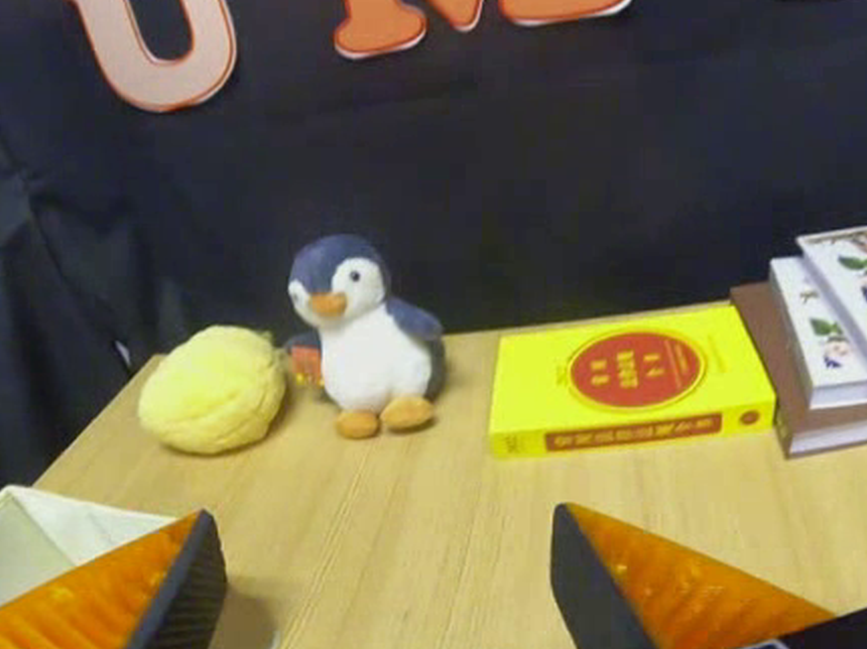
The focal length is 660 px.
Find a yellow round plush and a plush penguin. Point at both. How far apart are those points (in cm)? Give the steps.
Yellow round plush: at (214, 385), depth ≈ 64.6 cm
Plush penguin: at (376, 331), depth ≈ 64.6 cm
Difference across the image ≈ 17.7 cm
Depth difference = 64.6 − 64.6 = 0.0 cm
Straight-line distance = √(difference across the image² + depth difference²) = √(17.7² + 0.0²) = 17.7 cm
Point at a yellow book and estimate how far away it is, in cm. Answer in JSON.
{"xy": [652, 375], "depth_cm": 56.4}
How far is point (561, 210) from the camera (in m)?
0.784
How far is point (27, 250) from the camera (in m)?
1.042
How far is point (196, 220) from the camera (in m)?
0.999
